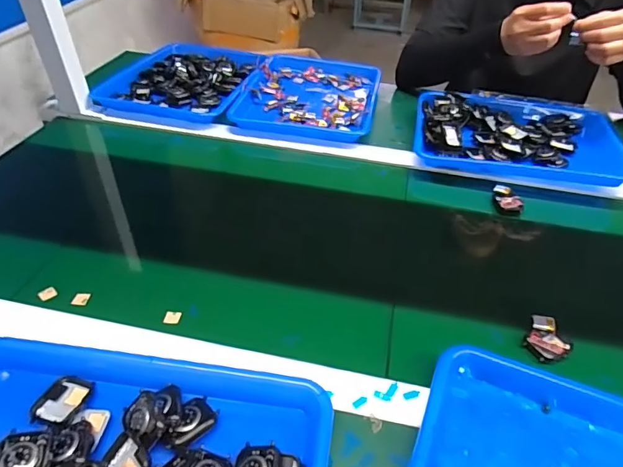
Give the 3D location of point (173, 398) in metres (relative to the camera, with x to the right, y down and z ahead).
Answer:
(-0.117, 0.141, 0.383)

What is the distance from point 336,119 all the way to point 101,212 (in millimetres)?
503

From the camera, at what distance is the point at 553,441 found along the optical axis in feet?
1.242

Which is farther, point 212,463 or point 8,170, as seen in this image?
point 8,170

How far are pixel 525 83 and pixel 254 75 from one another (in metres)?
0.568

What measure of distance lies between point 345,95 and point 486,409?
0.656m

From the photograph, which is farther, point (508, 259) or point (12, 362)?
point (508, 259)

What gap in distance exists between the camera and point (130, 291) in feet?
3.014

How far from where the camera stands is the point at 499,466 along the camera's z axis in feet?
1.184

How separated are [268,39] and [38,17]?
1292mm

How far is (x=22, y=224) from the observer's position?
2.640ft

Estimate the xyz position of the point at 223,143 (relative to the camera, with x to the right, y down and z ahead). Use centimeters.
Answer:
(-14.9, -15.3, 77.2)

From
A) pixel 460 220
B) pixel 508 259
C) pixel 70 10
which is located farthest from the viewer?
pixel 508 259

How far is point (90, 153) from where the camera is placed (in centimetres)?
83.2

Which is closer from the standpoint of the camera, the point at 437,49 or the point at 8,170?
the point at 8,170

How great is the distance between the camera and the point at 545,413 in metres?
0.395

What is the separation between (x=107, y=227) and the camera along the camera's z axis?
0.934 m

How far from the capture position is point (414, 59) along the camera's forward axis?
0.906m

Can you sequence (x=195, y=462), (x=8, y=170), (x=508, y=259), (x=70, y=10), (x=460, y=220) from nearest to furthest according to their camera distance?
(x=195, y=462) → (x=8, y=170) → (x=460, y=220) → (x=70, y=10) → (x=508, y=259)

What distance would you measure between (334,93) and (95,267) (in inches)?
23.53

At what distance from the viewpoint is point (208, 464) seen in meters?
0.342

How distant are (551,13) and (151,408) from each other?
2.416 feet

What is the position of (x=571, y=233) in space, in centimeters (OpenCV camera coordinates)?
(93.6, 0.0, 159.3)
